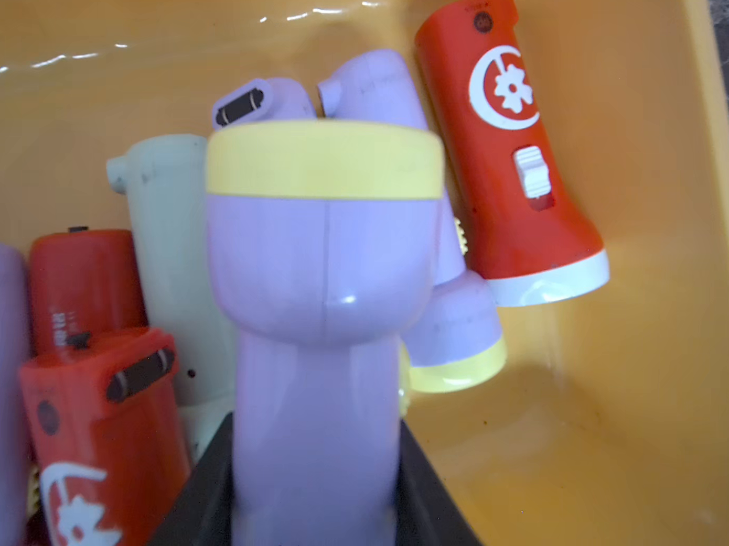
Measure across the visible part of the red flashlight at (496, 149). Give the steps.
Real size ≈ 11.3 cm
Endpoints: (444, 7), (553, 302)
Apparent size = √((553 - 444)² + (302 - 7)²) = 314 px
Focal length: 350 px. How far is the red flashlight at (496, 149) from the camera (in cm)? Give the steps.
Distance from the camera = focal length × real size / apparent size = 350 × 11.3 / 314 = 12.6 cm
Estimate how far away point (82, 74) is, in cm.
14.6
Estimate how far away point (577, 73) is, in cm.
13.0
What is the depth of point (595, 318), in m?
0.148
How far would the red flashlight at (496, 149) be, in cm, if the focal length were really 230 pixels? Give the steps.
Distance from the camera = focal length × real size / apparent size = 230 × 11.3 / 314 = 8.3 cm
